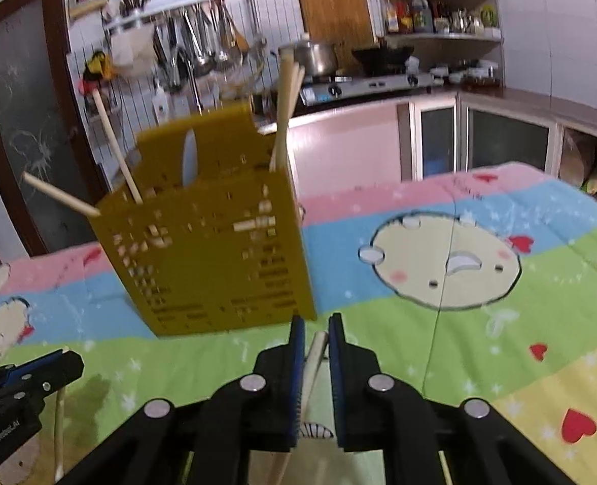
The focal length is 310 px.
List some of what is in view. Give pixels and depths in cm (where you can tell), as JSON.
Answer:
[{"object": "quilt", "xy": [490, 304], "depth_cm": 20.7}, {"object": "dark door", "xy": [29, 122]}, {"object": "pot", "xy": [313, 58], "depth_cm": 112.3}]

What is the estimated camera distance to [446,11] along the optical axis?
4.424ft

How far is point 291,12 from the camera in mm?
1321

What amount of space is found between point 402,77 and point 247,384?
4.774 feet

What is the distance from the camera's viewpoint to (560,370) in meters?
0.139

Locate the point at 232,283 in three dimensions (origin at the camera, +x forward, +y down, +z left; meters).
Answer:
(0.228, 0.031, 0.049)

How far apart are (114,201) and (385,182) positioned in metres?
1.331

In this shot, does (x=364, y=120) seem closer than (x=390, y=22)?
Yes

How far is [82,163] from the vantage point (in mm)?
1261

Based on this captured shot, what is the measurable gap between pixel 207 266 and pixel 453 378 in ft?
0.609

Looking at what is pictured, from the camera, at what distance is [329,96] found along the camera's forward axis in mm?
1106

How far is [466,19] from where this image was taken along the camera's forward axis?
1.254 meters

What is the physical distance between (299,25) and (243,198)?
1625 mm

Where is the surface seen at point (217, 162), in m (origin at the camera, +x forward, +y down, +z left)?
(0.253, -0.068, 0.069)

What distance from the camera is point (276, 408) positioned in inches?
2.93

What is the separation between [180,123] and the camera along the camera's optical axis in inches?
9.25

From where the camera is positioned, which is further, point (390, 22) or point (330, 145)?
point (390, 22)
